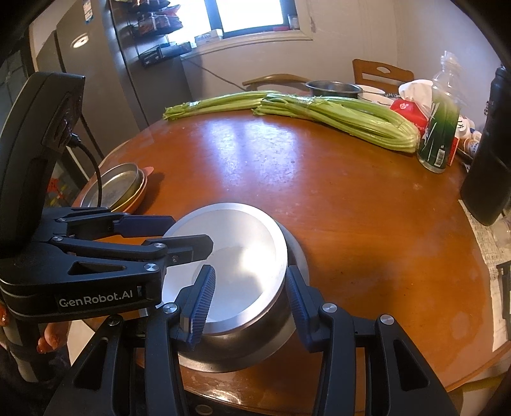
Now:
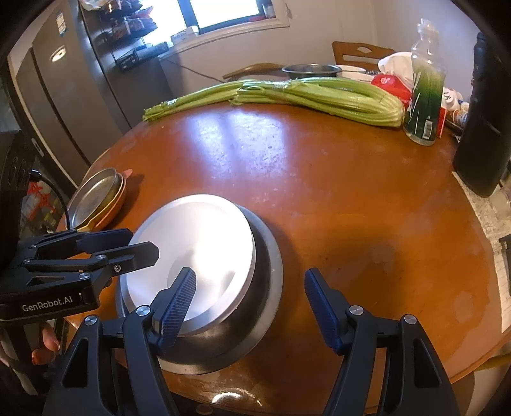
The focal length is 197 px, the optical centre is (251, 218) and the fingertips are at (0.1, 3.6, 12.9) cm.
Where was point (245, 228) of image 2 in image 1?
[279, 239]
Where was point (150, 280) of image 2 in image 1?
[178, 277]
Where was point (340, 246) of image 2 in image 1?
[355, 262]
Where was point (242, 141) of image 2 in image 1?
[265, 153]
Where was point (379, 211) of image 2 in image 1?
[392, 233]
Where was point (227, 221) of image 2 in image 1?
[261, 231]
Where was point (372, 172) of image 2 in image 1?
[387, 195]
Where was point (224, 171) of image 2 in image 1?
[247, 180]
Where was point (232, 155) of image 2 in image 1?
[256, 166]
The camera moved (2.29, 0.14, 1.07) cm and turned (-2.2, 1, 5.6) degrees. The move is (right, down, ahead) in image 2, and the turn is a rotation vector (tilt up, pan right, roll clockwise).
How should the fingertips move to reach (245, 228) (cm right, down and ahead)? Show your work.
In image 1: (279, 239)
Lens distortion: small
Without the rotation = (279, 239) rotated by (2.2, -1, -5.6) degrees = (277, 229)
Shift in x = 277 − 245 = 32 px
Pixels from centre = 277 − 251 = 26 px
Depth = (focal length × move right − pixels from centre × move ahead) ÷ shift = (197 × 2.29 − 26 × 1.07) ÷ 32 = (451.13 − 27.82) ÷ 32 = 423.31 ÷ 32 = 13.2 cm
Right of the camera = (x − centre x) × depth ÷ focal length = (245 − 251) × 13.2 ÷ 197 = -0.4 cm
Down from the camera = (y − centre y) × depth ÷ focal length = (228 − 218) × 13.2 ÷ 197 = 0.7 cm
From the fingertips = (right, down, depth) − fingertips = (-0.4, 0.7, 13.2) − (0.1, 3.6, 12.9) = (-0.5, -2.9, 0.3) cm
Between the fingers? no
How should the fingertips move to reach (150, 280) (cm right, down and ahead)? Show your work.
In image 1: (178, 277)
Lens distortion: too large to triangulate
Depth ≈ 13.5 cm
Right of the camera ≈ -7.9 cm
Down from the camera ≈ 4.8 cm
From the fingertips = (right, down, depth) − fingertips = (-7.9, 4.8, 13.5) − (0.1, 3.6, 12.9) = (-8.0, 1.2, 0.6) cm
Between the fingers? no
